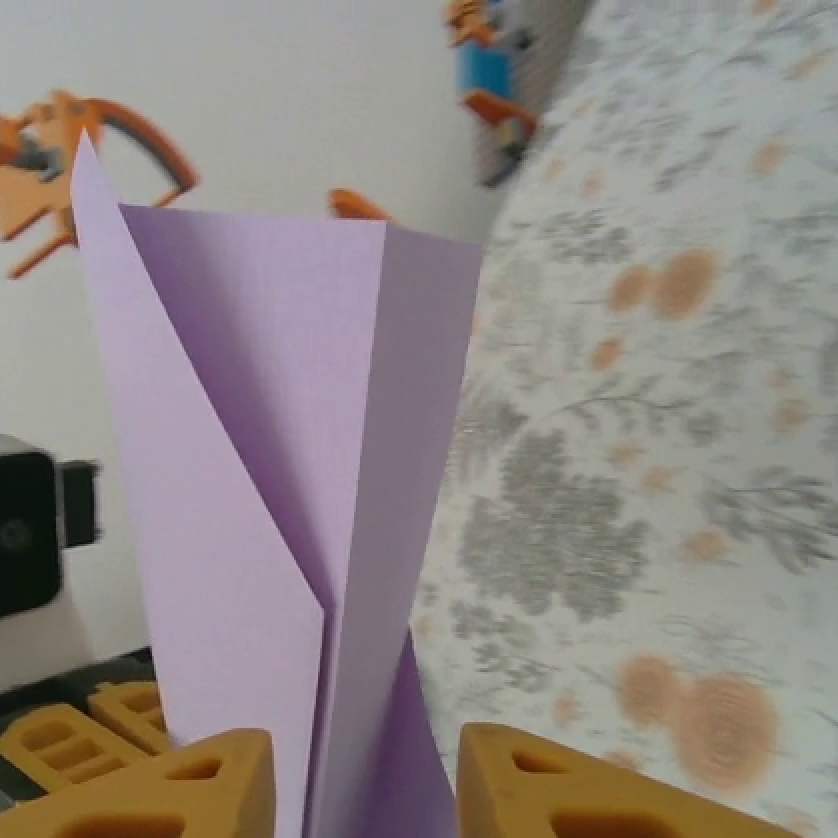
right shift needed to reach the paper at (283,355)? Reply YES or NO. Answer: NO
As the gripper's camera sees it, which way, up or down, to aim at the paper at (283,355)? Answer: Up
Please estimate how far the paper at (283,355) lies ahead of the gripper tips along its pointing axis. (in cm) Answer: Around 4 cm
